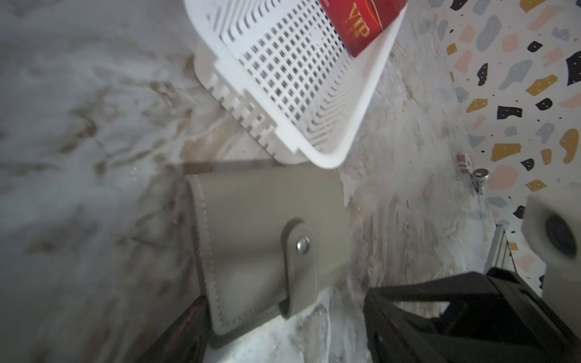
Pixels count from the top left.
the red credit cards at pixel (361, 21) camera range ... 20 centimetres.
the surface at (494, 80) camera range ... 47 centimetres.
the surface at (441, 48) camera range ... 45 centimetres.
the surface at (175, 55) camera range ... 11 centimetres.
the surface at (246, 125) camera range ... 12 centimetres.
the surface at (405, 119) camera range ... 28 centimetres.
